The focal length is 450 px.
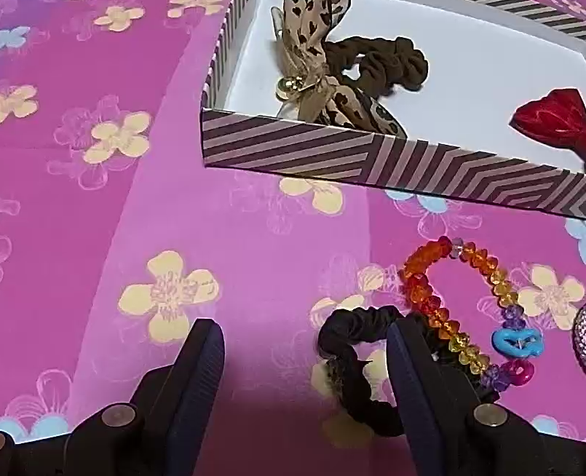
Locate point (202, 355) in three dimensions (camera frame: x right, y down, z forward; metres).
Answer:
(-0.022, 0.028, 0.103)

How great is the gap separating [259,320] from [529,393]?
12.3 centimetres

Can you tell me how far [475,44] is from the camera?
1.040 ft

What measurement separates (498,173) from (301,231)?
10.1cm

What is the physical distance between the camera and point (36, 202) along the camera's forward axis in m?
0.195

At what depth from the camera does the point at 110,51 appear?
265 mm

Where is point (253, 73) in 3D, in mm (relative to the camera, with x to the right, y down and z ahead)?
(-24, -99, 259)

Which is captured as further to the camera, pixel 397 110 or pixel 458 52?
pixel 458 52

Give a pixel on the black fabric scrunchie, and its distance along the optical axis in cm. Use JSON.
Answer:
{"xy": [354, 374], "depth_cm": 15.4}

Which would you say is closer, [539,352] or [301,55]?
[539,352]

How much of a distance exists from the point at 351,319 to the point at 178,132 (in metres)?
0.135

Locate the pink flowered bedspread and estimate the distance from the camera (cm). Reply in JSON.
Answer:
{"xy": [15, 200], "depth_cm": 19.4}

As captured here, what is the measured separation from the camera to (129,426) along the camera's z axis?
75mm

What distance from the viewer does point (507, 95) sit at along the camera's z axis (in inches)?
11.19

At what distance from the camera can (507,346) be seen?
17.6 cm

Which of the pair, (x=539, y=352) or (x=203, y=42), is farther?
(x=203, y=42)

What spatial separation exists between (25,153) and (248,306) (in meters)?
0.151

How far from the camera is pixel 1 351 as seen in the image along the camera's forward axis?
15.4cm

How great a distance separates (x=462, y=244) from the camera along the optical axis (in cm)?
20.5
